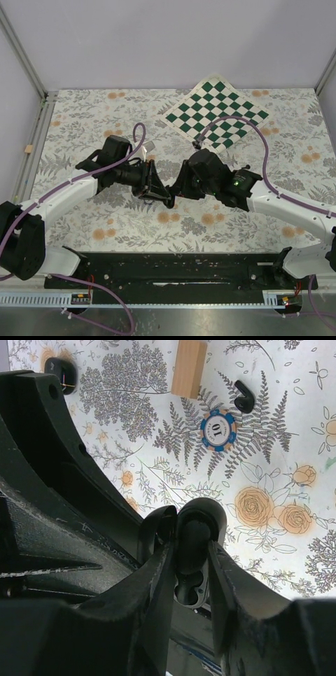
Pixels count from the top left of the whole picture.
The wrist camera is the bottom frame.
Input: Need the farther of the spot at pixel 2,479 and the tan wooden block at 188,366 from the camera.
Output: the tan wooden block at 188,366
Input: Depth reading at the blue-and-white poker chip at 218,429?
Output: roughly 11.3 in
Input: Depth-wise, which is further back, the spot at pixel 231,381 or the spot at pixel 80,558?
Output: the spot at pixel 231,381
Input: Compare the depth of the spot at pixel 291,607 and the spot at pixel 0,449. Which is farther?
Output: the spot at pixel 0,449
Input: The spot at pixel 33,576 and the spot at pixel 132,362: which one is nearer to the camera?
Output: the spot at pixel 33,576
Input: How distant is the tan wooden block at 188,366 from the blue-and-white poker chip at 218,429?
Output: roughly 2.5 in
